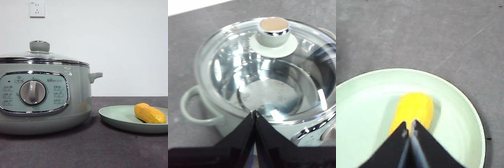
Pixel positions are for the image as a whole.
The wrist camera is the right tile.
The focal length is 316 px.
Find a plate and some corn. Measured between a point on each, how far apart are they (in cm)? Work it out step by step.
Plate: at (342, 132), depth ≈ 36.4 cm
Corn: at (415, 109), depth ≈ 33.3 cm
Gap in the image plane ≈ 8.9 cm
Depth gap = 36.4 − 33.3 = 3.1 cm
Straight-line distance = √(gap in the image plane² + depth gap²) = √(8.9² + 3.1²) = 9.4 cm
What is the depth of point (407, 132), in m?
0.117
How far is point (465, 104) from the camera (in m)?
0.352
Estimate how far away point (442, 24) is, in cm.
49.0
